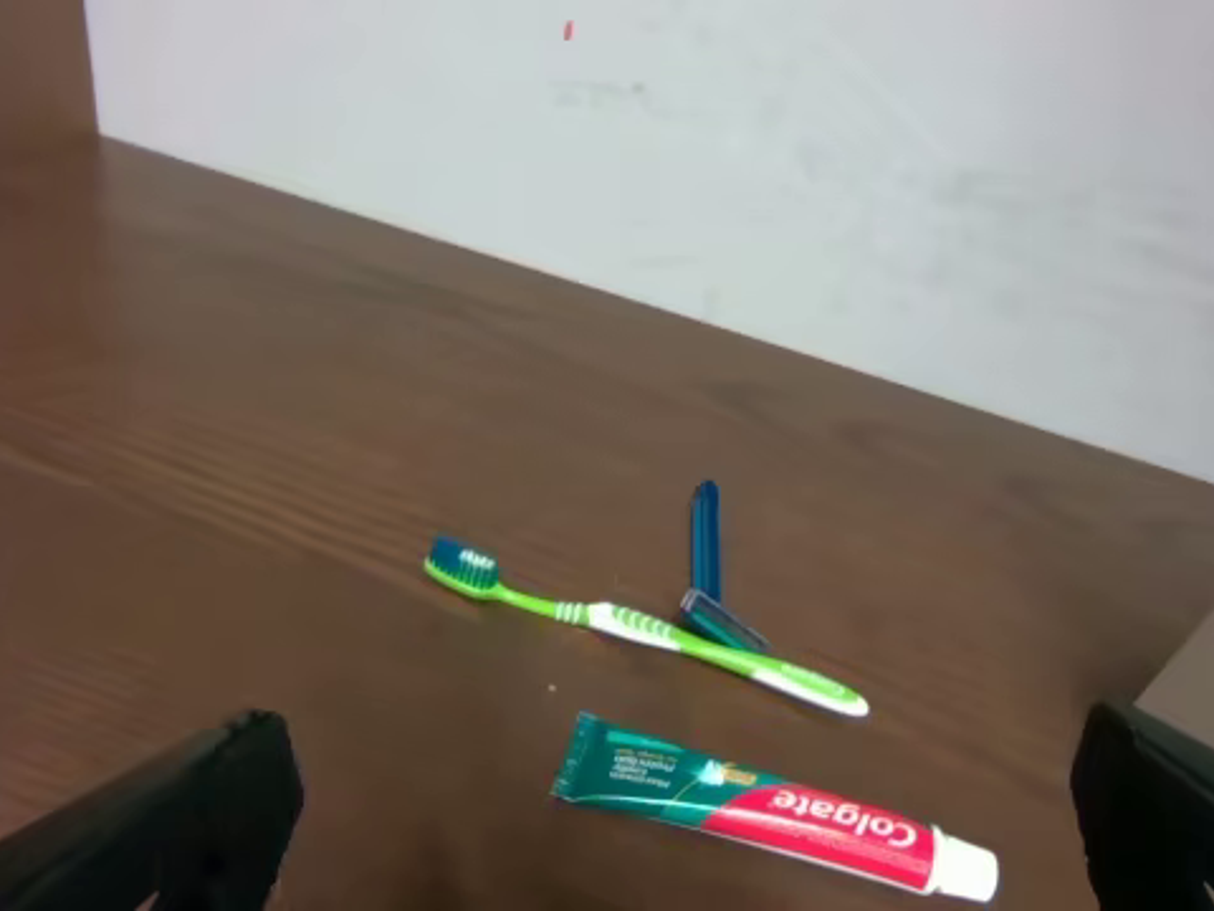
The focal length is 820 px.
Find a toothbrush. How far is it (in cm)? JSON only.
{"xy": [461, 568], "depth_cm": 32.8}
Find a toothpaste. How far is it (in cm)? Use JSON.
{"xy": [628, 773], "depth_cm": 26.8}
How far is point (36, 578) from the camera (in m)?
0.286
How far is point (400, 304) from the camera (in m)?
0.523
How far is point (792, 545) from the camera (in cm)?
41.4
